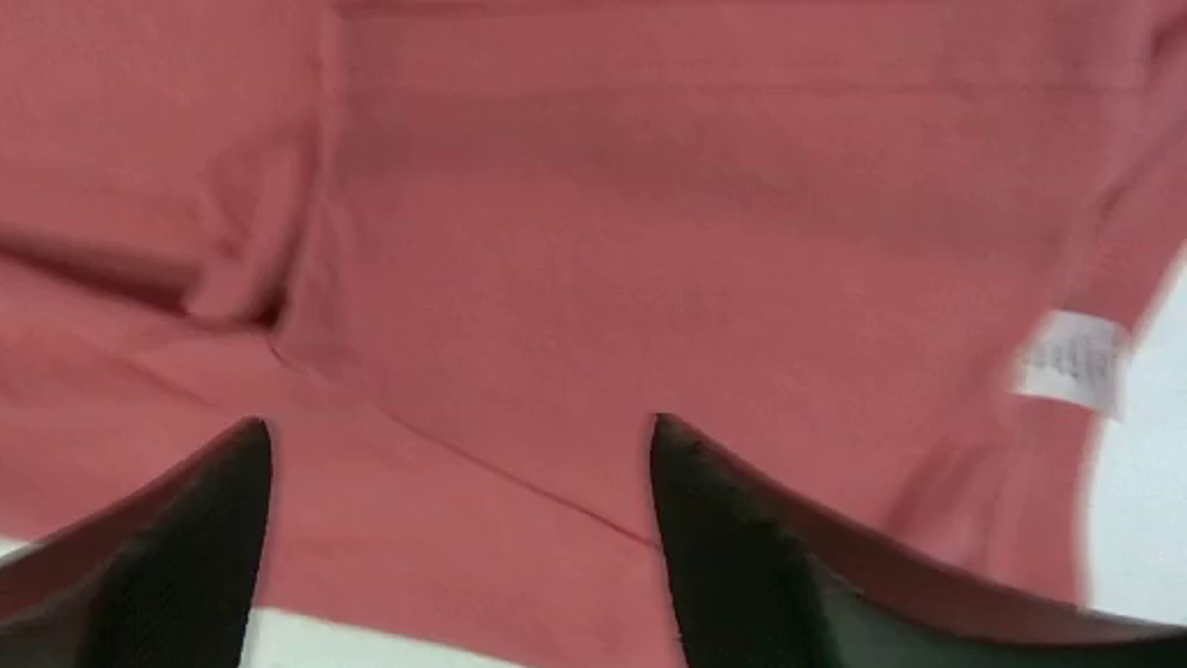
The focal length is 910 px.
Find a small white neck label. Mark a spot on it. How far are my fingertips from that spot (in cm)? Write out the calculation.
Where the fingertips would meet: pixel (462, 417), depth ≈ 14.9 cm
Small white neck label: pixel (1073, 361), depth ≈ 24.4 cm
Ahead = object depth - fingertip depth = 24.4 - 14.9 = 9.5 cm
Right of the fingertips ≈ 16.6 cm
Down from the fingertips ≈ -0.3 cm
Straight-line distance = √(ahead² + right² + down²) = √(9.5² + 16.6² + (-0.3)²) = 19.1 cm
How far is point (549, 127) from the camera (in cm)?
23.5
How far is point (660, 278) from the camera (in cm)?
24.8
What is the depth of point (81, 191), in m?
0.26
